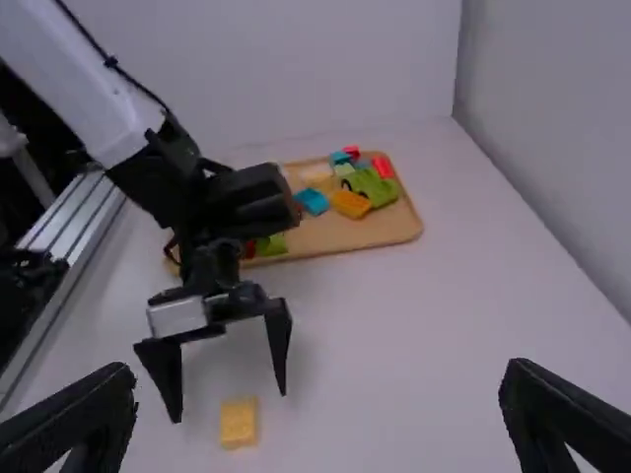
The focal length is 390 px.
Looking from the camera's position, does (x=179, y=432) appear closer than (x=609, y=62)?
Yes

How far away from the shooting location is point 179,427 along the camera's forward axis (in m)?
0.380

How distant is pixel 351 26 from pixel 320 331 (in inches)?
23.03

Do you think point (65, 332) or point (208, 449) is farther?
point (65, 332)

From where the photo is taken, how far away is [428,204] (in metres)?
0.614

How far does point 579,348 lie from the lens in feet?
1.296

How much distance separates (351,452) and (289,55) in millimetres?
692

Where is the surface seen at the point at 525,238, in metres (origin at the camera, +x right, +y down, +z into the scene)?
(0.287, -0.003, 0.527)

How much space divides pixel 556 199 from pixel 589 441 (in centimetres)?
57.9

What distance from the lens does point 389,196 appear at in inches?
23.89

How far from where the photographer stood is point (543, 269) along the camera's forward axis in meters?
0.481

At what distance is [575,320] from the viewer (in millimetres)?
420

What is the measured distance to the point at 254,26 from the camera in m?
0.716

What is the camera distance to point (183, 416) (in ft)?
1.275

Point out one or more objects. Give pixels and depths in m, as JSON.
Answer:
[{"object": "wooden tray", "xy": [339, 233], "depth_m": 0.580}]

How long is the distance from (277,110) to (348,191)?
31.0 centimetres

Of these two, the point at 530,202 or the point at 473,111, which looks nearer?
the point at 530,202

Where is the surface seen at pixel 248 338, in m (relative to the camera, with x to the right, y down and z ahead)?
(-0.079, 0.114, 0.453)
